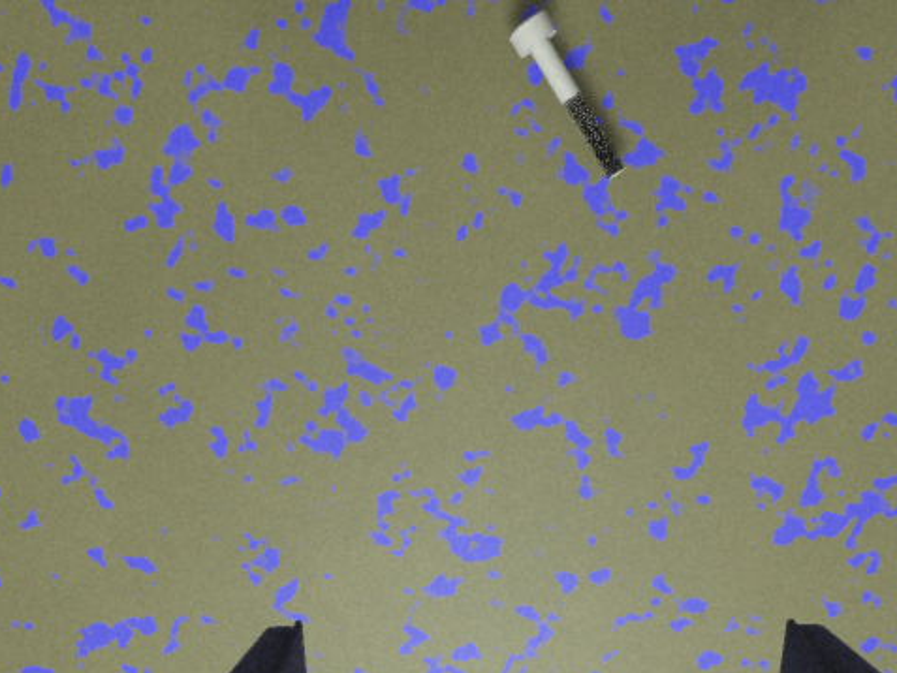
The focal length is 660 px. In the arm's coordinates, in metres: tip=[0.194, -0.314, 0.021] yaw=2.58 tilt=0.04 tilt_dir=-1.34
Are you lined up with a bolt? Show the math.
Bolt: at (563, 85)
Going straight down, the gripper lands at: (517, 420)
Gap right in the picture ≈ 0.010 m
Gap up in the picture ≈ 0.096 m
Picture right, in the arm's axes = (cos(yaw), sin(yaw)) = (cos(2.58), sin(2.58)) = (-0.846, 0.533)
Picture up, in the arm's axes = (-sin(yaw), cos(yaw)) = (-0.533, -0.846)
Move = gap right × picture right + gap up × picture up = 0.010 × (-0.846, 0.533) + 0.096 × (-0.533, -0.846) = (-0.060, -0.076) m
Target = tip + move = (0.194, -0.314) + (-0.060, -0.076) = (0.134, -0.390) m
Length of the move = √((-0.060)² + (-0.076)²) = 0.097 m
Lined up (within 0.02 m)? 0.097 ≥ 0.02, so no
